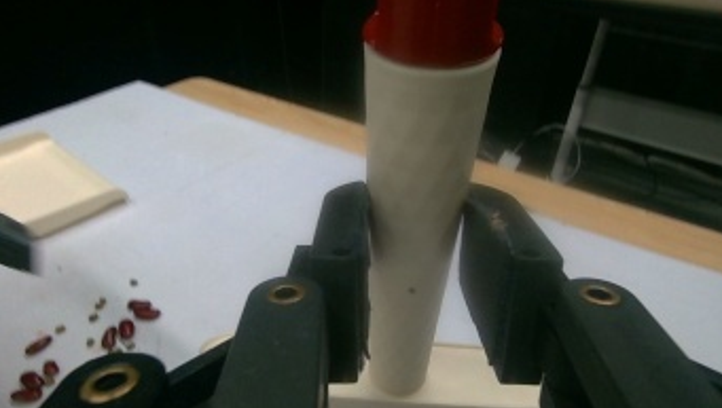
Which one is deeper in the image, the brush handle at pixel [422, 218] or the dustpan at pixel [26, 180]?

the dustpan

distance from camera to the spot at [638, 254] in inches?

roughly 14.4 inches

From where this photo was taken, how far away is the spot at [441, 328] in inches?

roughly 11.9 inches

